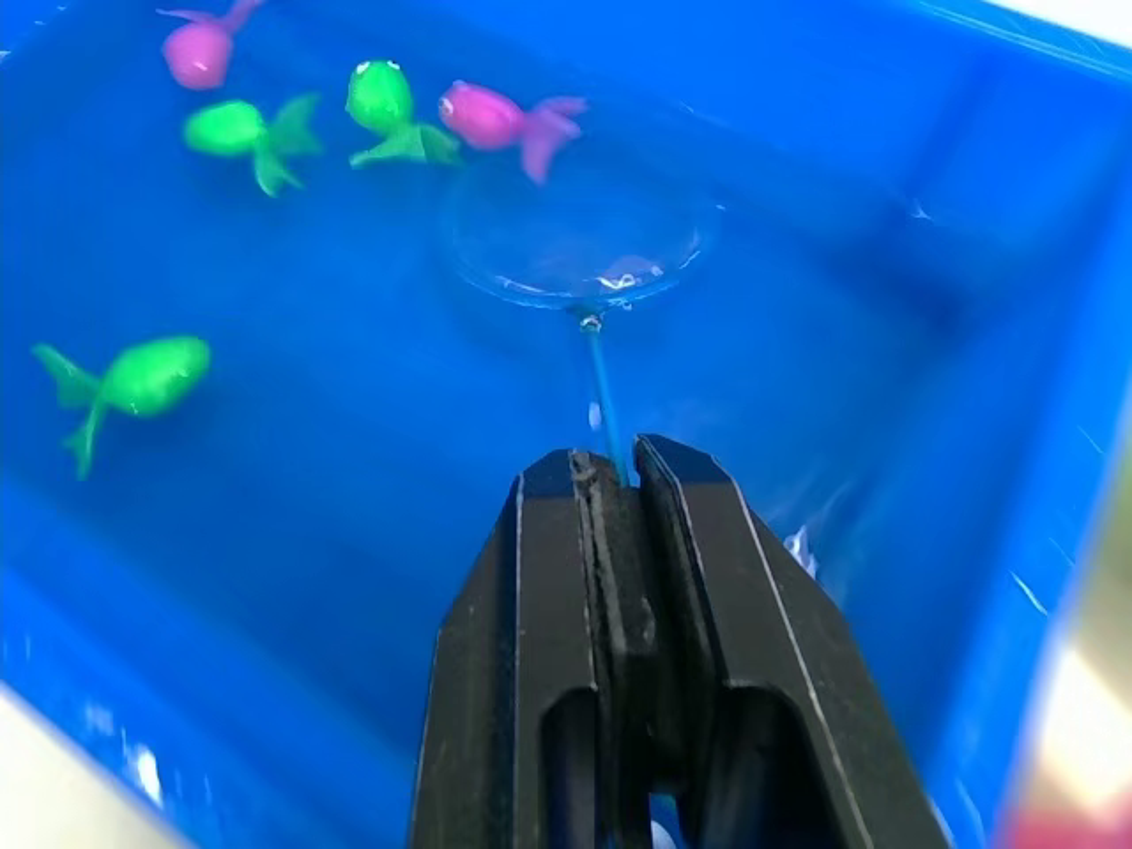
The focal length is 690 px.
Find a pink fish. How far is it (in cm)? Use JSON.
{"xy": [496, 115], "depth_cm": 18.7}
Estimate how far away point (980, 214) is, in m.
0.161
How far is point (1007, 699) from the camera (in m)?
0.082
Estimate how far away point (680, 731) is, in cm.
6.2
